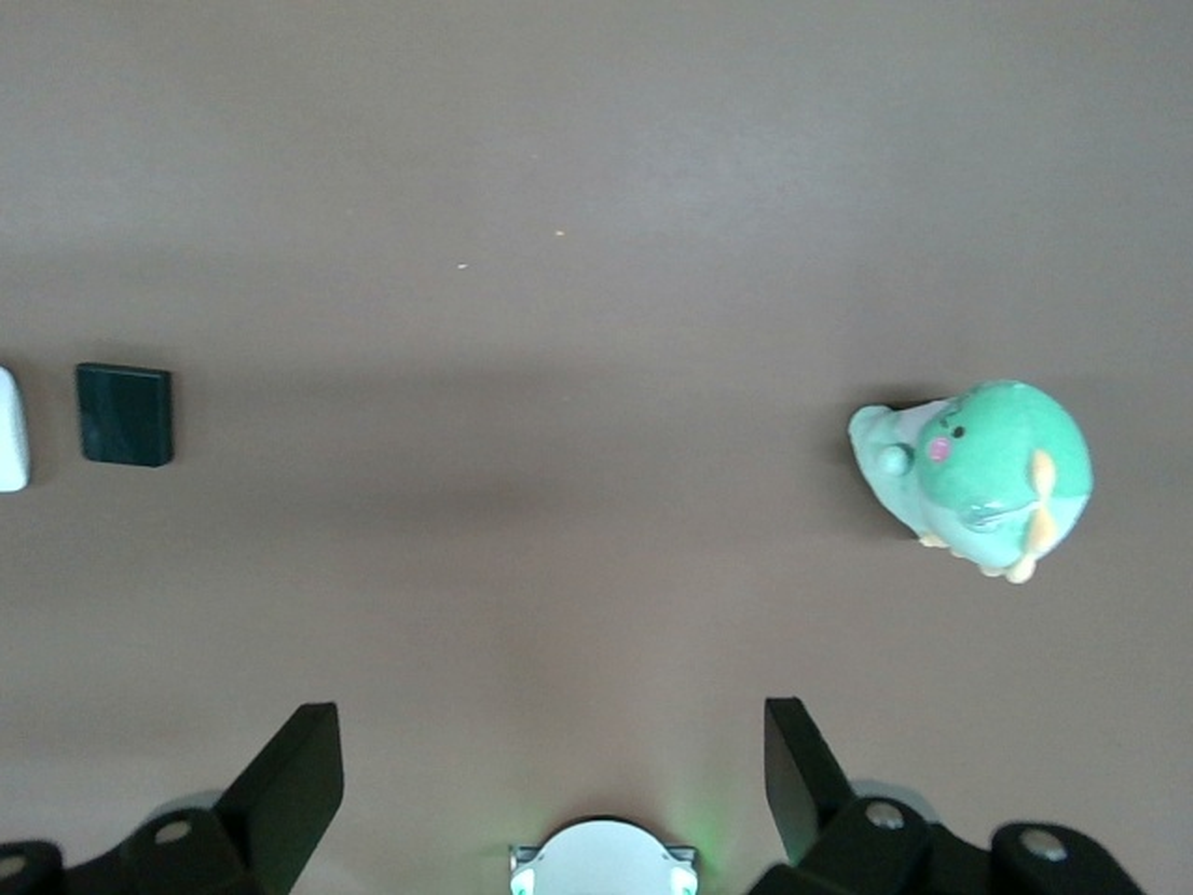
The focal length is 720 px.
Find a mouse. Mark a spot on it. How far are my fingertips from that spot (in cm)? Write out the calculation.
Where the fingertips would meet: at (553, 713), depth ≈ 16.4 cm
Mouse: at (10, 427), depth ≈ 60.8 cm
Ahead = object depth − fingertip depth = 60.8 − 16.4 = 44.4 cm
Right of the fingertips ≈ -49.2 cm
Down from the fingertips ≈ -7.9 cm
Straight-line distance = √(ahead² + right² + down²) = √(44.4² + (-49.2)² + (-7.9)²) = 66.7 cm
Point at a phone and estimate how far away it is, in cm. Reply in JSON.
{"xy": [123, 416], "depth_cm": 60.4}
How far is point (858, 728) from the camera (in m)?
0.695
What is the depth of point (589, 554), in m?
0.650
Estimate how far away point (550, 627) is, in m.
0.669
